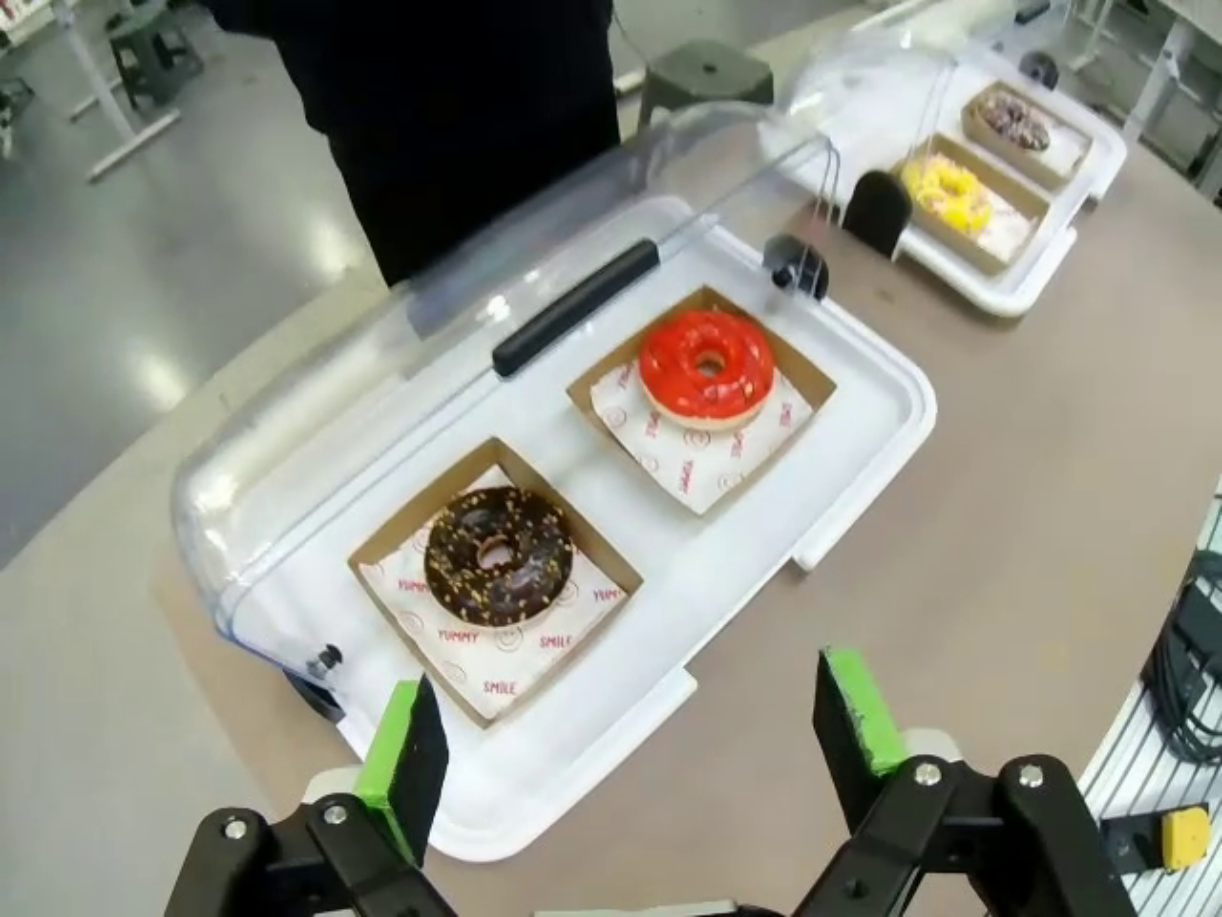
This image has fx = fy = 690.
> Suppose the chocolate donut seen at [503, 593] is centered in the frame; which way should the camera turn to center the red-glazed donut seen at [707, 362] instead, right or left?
right
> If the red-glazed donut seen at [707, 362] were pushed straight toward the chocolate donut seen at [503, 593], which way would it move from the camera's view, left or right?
left
